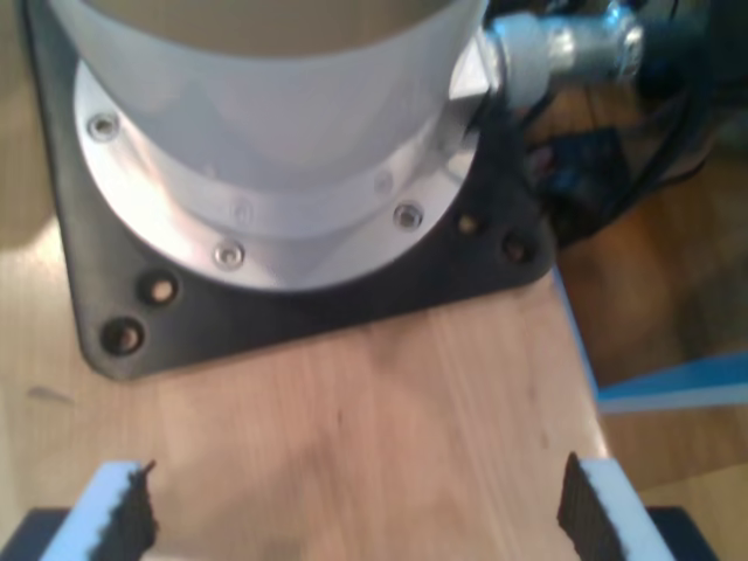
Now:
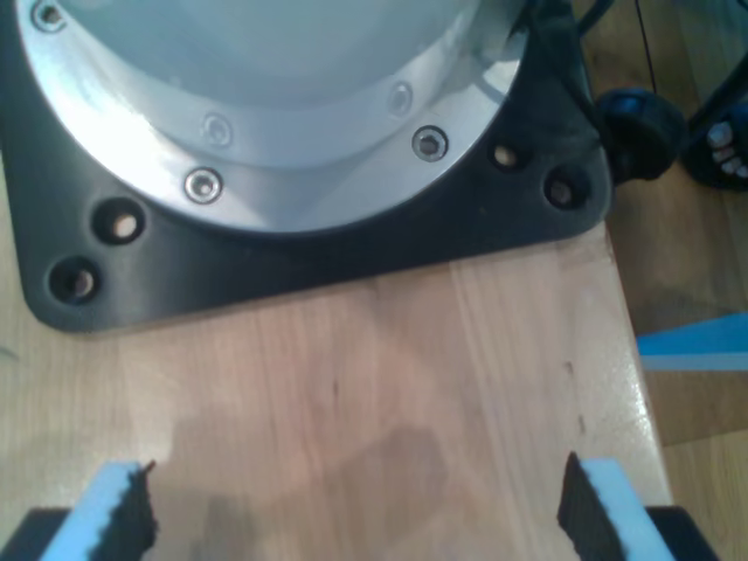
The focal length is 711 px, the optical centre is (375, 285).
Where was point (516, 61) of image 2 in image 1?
[471, 153]
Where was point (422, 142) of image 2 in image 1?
[401, 217]
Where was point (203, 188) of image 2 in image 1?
[229, 257]
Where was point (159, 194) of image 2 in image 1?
[192, 263]
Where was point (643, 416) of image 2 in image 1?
[596, 431]
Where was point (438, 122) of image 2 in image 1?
[413, 200]
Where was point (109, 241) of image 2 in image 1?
[149, 303]
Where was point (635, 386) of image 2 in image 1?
[585, 405]
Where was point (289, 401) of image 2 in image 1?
[301, 430]
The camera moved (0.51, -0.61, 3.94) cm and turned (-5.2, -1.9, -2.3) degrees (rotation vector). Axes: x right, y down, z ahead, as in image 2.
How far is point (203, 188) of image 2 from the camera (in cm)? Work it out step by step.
Match in image 1: (229, 257)
Lens distortion: small
Without the rotation = (229, 257) rotated by (5.2, 1.9, 2.3) degrees = (255, 187)
Disparity in x = 255 - 203 = 52 px
Pixels from centre = 255 - 375 = -120 px
Depth = (focal length * move right - pixels from centre * move ahead) / disparity = (711 * 0.51 - (-120) * 3.94) / 52 = (362.61 - (-472.8)) / 52 = 835.41 / 52 = 16.1 cm
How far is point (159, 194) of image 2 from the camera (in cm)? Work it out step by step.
Match in image 1: (192, 263)
Lens distortion: small
Without the rotation = (192, 263) rotated by (5.2, 1.9, 2.3) degrees = (218, 192)
Disparity in x = 218 - 159 = 59 px
Pixels from centre = 218 - 375 = -157 px
Depth = (focal length * move right - pixels from centre * move ahead) / disparity = (711 * 0.51 - (-157) * 3.94) / 59 = (362.61 - (-618.58)) / 59 = 981.19 / 59 = 16.6 cm
